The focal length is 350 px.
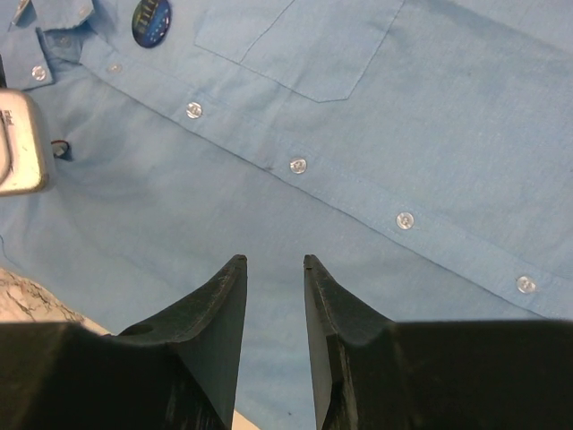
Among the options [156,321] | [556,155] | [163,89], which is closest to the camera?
[156,321]

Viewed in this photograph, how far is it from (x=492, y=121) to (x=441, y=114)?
0.109 feet

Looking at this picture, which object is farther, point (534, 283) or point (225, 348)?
point (534, 283)

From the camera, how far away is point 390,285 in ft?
0.813

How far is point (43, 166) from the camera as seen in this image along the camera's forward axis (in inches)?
5.36

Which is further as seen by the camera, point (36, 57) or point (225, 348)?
point (36, 57)

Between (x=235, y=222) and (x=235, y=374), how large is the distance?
0.151 metres

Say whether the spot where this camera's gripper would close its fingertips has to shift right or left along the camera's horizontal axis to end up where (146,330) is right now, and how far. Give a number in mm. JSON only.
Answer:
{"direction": "left", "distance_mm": 24}

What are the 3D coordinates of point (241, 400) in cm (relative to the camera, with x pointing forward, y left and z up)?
(25.6, 3.5, -13.5)

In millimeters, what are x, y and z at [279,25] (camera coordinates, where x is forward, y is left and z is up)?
(248, 6, 136)

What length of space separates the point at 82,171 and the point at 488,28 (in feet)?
1.003

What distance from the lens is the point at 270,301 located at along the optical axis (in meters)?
0.257

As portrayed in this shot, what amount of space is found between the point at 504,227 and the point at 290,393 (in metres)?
0.190

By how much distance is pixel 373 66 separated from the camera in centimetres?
23.5

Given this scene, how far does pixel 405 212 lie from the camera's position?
0.806 ft

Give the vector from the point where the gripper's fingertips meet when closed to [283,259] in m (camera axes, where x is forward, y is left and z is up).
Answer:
(0.108, -0.002, -0.011)

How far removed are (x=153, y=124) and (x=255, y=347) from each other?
185 millimetres

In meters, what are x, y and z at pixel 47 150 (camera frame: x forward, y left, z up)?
(0.139, 0.097, 0.026)

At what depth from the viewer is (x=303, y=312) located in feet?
0.834

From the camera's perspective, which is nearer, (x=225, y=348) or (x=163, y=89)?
(x=225, y=348)

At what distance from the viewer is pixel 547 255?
0.232 m

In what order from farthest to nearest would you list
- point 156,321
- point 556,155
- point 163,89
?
1. point 163,89
2. point 556,155
3. point 156,321

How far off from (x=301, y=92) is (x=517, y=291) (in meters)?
0.202

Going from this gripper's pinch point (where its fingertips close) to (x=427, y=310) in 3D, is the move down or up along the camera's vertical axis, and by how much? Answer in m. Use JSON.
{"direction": "down", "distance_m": 0.045}

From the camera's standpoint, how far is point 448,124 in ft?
0.780

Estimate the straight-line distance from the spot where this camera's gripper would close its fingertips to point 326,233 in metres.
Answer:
0.112

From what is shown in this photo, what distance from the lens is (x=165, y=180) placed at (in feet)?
0.860
